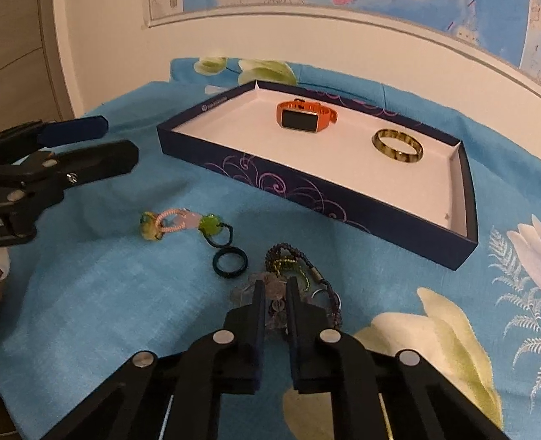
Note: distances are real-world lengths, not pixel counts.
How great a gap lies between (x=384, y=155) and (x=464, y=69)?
20.7cm

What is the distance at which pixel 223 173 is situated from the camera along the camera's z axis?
221 mm

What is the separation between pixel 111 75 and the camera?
2.211 ft

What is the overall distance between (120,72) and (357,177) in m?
0.838

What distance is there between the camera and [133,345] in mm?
117

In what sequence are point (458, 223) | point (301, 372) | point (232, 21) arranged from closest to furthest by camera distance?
point (301, 372)
point (458, 223)
point (232, 21)

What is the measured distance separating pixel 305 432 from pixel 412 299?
100 mm

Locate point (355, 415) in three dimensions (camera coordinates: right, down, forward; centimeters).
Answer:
(1.9, 4.5, 4.4)

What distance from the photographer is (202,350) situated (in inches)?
2.72

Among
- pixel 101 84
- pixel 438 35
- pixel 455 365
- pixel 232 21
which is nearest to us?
pixel 455 365

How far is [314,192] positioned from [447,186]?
15.9 cm

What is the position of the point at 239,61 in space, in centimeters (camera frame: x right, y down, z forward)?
(-5.9, -29.5, 41.3)

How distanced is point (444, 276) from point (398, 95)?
11.10 inches

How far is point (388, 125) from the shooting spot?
0.280 metres

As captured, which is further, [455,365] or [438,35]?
[438,35]

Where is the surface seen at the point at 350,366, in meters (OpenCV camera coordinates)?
(0.022, 0.041, 0.061)

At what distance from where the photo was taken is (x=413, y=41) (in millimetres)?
258

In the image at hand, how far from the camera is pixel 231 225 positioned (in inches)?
7.12

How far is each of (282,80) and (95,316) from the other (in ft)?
1.370

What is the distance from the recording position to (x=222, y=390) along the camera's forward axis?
64 mm

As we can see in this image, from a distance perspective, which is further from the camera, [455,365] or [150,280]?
[150,280]

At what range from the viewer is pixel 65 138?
14.0 cm

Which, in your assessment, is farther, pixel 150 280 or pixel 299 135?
pixel 299 135
